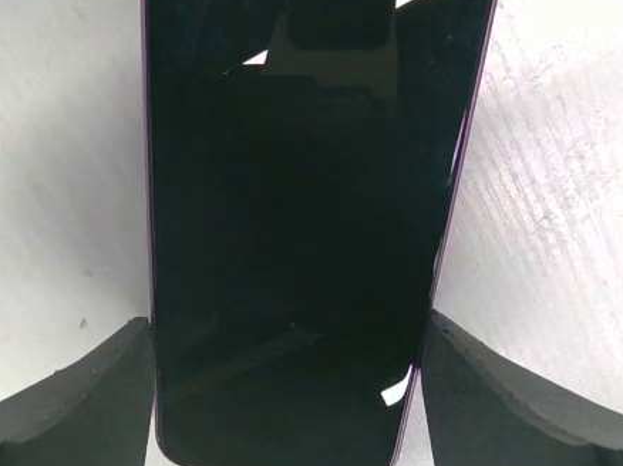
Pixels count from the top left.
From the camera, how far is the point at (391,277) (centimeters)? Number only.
13.7
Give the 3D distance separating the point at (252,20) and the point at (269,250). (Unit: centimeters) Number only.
5.2
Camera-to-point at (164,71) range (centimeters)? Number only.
12.0
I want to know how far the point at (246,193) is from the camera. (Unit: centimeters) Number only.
13.0
